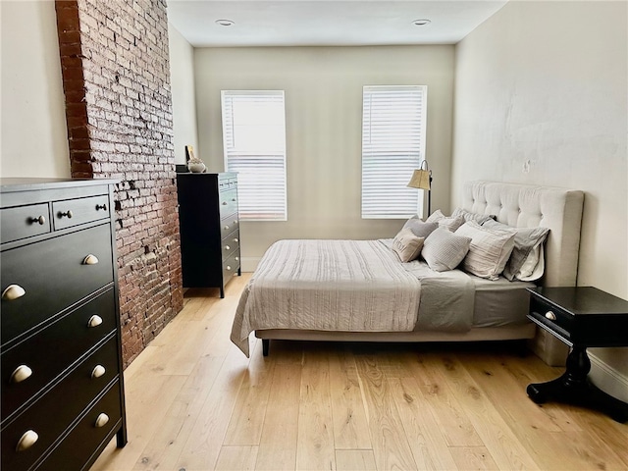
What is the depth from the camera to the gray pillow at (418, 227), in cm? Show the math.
Opposite edges: (405, 222), (435, 229)
Actual size parallel to the image plane: about 27.6 cm
Size in the image = sqrt((435 - 405)^2 + (229 - 222)^2) = 31 px
Focal length: about 410 px
Distance = focal length * actual size / size in the image = 410 * 27.6 / 31 = 365.0 cm
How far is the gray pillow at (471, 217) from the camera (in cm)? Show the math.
Opposite edges: (454, 210), (496, 219)
Actual size parallel to the image plane: about 38.9 cm
Size in the image = sqrt((496 - 454)^2 + (219 - 210)^2) = 43 px
Distance = focal length * actual size / size in the image = 410 * 38.9 / 43 = 370.9 cm
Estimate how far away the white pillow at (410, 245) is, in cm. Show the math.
Opposite edges: (415, 234), (400, 260)
Actual size parallel to the image plane: about 23.8 cm
Size in the image = sqrt((415 - 400)^2 + (260 - 234)^2) = 30 px
Distance = focal length * actual size / size in the image = 410 * 23.8 / 30 = 325.3 cm
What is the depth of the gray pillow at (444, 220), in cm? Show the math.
Opposite edges: (431, 213), (461, 225)
Actual size parallel to the image plane: about 28.6 cm
Size in the image = sqrt((461 - 431)^2 + (225 - 213)^2) = 32 px
Distance = focal length * actual size / size in the image = 410 * 28.6 / 32 = 366.4 cm
